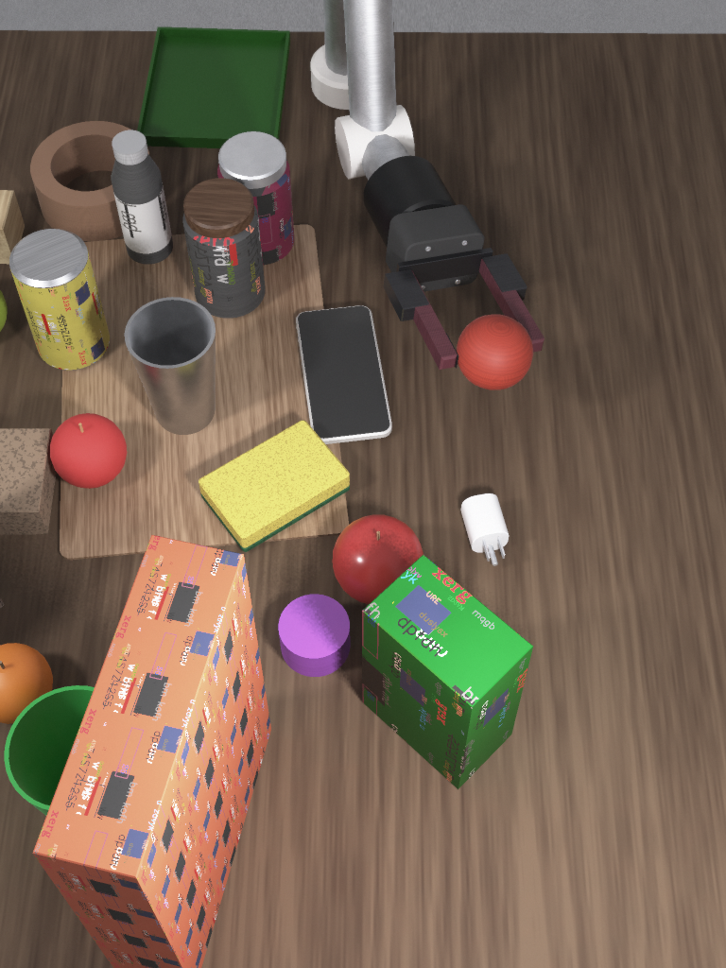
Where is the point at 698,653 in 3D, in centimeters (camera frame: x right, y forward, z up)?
(26.7, 106.6, -13.5)

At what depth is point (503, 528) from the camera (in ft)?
3.59

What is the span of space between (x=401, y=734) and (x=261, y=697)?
12.6 centimetres

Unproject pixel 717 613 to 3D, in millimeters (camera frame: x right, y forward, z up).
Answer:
(288, 1086, -105)

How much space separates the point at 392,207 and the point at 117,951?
65.7 cm

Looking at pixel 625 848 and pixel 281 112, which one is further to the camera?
pixel 281 112

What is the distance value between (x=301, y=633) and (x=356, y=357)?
291mm

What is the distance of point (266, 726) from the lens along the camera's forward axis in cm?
100.5

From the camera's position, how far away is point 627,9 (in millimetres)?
2852

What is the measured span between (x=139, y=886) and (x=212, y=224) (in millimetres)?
614

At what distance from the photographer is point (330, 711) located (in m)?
1.04

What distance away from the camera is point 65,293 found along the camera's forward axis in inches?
44.27

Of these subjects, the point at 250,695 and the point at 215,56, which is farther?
the point at 215,56

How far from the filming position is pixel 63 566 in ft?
3.64

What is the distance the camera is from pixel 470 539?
43.50 inches

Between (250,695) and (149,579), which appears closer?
(149,579)

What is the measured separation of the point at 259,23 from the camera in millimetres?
2832
